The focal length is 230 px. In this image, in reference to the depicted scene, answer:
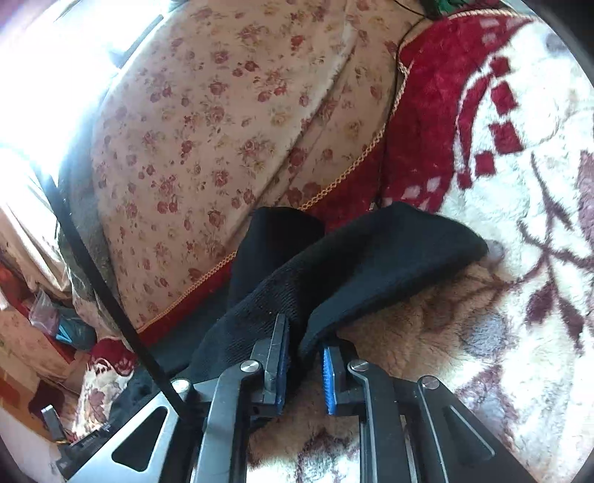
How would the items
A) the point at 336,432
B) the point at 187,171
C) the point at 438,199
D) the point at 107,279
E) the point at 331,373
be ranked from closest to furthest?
1. the point at 331,373
2. the point at 336,432
3. the point at 438,199
4. the point at 187,171
5. the point at 107,279

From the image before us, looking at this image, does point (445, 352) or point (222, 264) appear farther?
point (222, 264)

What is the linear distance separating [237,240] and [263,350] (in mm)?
263

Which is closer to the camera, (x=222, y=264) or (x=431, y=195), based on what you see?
(x=431, y=195)

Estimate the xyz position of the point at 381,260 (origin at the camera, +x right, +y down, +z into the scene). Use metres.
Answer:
(0.043, -0.002, 0.115)

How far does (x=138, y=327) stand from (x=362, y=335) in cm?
62.1

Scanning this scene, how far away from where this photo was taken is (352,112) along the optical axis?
0.235 metres

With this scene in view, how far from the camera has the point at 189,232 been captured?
0.353m

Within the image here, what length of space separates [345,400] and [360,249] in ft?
0.280

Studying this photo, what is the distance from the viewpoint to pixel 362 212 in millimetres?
231

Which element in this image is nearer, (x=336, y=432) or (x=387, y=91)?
(x=336, y=432)

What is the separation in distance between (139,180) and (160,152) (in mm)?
77

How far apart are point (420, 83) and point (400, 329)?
0.244m

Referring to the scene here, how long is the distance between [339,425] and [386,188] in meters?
0.222

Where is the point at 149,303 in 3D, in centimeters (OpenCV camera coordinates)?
(-34.9, 9.3, 44.7)

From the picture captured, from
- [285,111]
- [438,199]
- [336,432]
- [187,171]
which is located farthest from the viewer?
[187,171]

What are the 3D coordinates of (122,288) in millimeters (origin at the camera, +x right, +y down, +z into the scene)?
(-473, 67, 477)

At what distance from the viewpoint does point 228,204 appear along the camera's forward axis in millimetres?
320

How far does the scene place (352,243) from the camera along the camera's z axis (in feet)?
0.433

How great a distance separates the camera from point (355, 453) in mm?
86

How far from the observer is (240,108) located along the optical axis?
28.1 cm

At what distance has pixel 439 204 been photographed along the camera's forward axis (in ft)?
0.540

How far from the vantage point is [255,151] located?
287 millimetres
